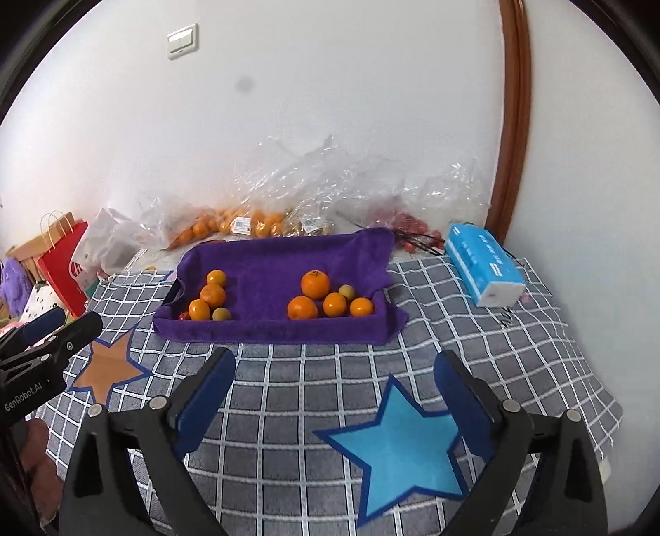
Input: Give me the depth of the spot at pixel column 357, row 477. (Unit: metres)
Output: 0.189 metres
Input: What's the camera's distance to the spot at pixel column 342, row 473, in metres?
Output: 0.192 metres
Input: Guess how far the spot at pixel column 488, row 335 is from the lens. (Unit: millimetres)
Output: 303 millimetres
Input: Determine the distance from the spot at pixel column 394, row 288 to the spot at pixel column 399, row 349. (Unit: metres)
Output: 0.111 metres
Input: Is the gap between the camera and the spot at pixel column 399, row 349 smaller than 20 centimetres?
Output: no
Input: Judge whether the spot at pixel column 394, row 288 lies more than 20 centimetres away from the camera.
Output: yes
